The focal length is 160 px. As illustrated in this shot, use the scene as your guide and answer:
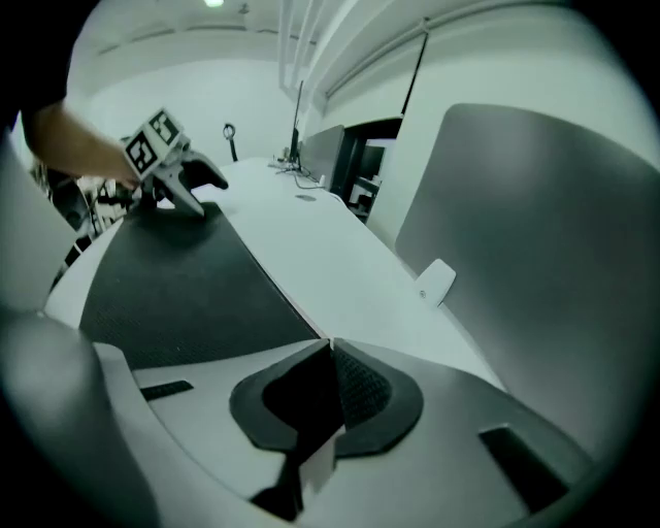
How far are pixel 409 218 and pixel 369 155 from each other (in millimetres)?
1966

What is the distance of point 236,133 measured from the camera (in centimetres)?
200.9

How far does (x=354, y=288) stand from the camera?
0.611 feet

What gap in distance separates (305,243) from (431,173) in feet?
0.69

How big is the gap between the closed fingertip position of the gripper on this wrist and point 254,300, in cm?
7.5

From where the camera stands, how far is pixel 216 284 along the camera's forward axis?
138mm

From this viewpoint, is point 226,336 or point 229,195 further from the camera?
point 229,195

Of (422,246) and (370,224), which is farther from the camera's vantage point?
(370,224)

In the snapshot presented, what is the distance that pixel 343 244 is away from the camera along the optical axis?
27.0cm

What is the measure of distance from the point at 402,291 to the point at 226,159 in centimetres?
341.8

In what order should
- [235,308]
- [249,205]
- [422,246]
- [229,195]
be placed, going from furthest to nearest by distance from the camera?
1. [229,195]
2. [249,205]
3. [422,246]
4. [235,308]

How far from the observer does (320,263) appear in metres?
0.21

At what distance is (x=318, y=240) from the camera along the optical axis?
262 mm

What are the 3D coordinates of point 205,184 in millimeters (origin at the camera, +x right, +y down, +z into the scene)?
(-272, -168, 261)

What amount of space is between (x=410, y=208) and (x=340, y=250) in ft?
0.42

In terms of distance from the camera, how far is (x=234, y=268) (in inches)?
6.39

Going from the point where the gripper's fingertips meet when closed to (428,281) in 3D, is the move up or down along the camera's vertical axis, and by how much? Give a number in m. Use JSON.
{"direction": "up", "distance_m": 0.028}

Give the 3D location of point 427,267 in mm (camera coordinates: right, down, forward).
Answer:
(130, 8, 192)

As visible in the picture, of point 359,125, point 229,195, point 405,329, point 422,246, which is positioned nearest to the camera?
point 405,329

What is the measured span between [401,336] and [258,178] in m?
0.75

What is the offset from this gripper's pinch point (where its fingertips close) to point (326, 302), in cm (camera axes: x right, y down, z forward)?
(0.1, -1.0, 5.3)

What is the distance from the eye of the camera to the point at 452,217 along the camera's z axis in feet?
0.50

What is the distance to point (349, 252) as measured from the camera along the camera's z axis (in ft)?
0.83

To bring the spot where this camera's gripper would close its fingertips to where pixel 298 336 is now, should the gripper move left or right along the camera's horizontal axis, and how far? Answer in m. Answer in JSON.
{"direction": "left", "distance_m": 0.020}

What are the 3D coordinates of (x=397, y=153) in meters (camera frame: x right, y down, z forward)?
(0.290, -0.479, 0.575)

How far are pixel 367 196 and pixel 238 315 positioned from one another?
2.91 metres

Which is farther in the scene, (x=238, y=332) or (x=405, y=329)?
(x=405, y=329)
